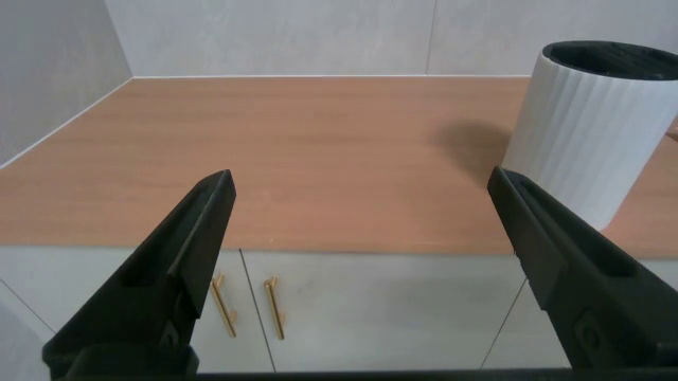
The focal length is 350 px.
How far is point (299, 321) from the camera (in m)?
0.56
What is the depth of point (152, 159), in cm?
57.3
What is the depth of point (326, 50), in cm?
84.7
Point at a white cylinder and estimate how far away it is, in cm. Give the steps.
Location: (596, 118)
Opposite edges: (528, 87), (646, 160)
Apparent span = sqrt((646 - 528)**2 + (160 - 87)**2) = 139 px
Physical span ~ 14.5 cm
Distance = focal length * physical span / apparent span = 350 * 14.5 / 139 = 36.5 cm
